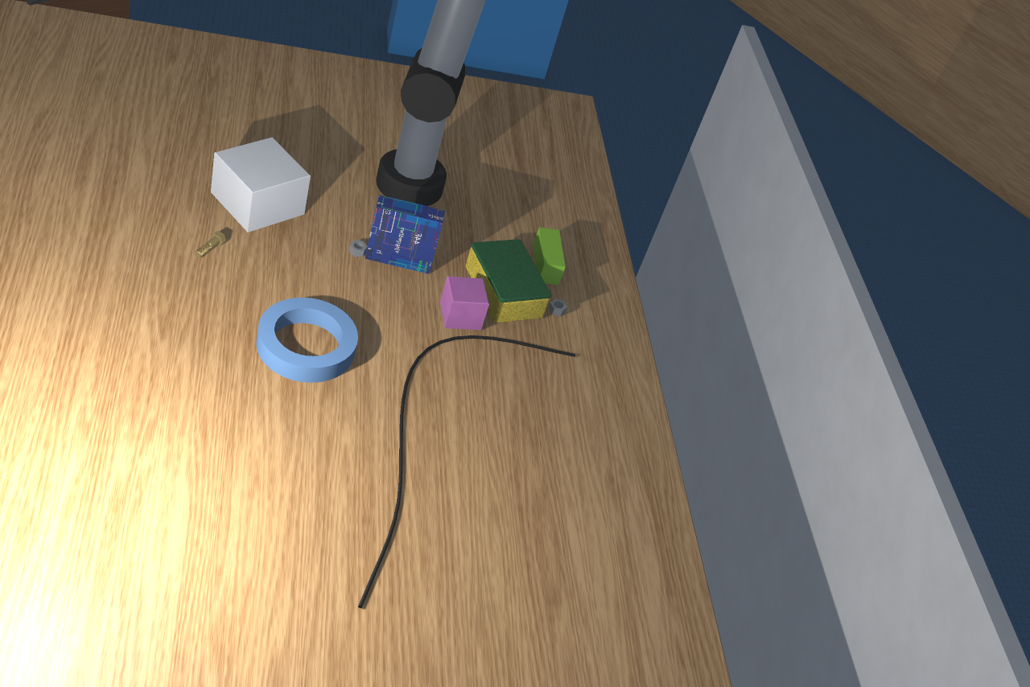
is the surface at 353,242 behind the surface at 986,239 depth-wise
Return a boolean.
false
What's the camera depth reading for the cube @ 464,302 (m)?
1.43
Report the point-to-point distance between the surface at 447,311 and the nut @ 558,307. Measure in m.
0.16
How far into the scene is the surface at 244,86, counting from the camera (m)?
1.71
